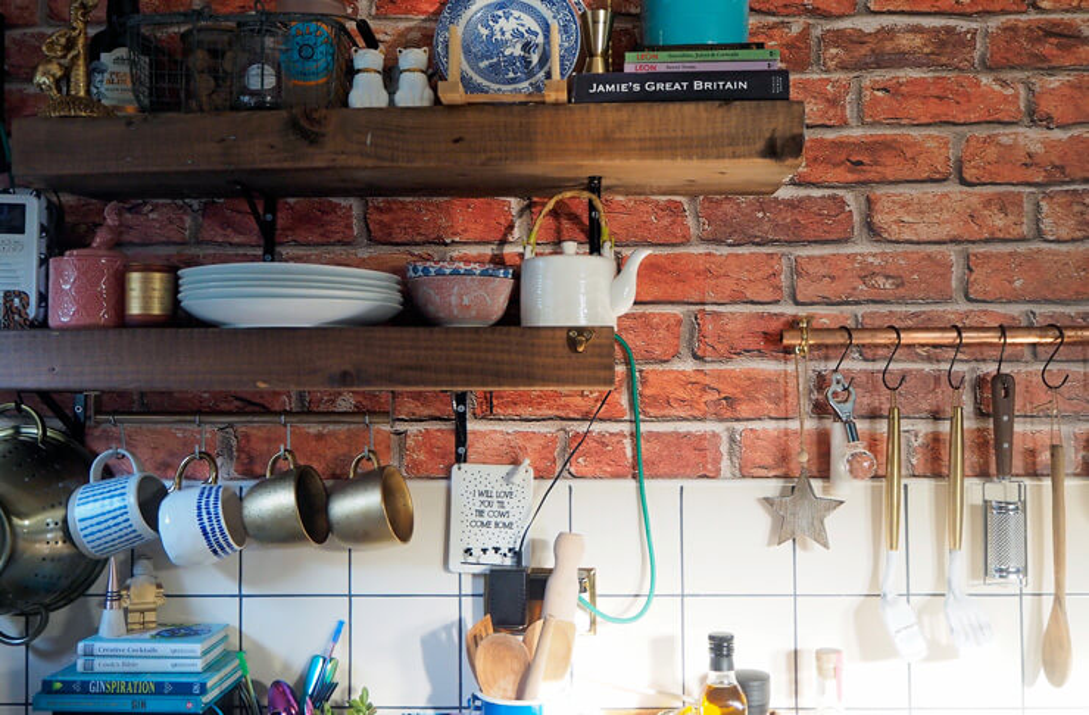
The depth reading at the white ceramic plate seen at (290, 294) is 1.62 m.
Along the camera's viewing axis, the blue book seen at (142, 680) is 1.72 m out.
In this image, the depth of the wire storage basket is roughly 1.69 m.
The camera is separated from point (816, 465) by 1.86 m.
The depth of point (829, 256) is 1.86 m.
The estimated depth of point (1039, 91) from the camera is 1.86 m.
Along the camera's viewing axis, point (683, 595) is 1.86 m out.
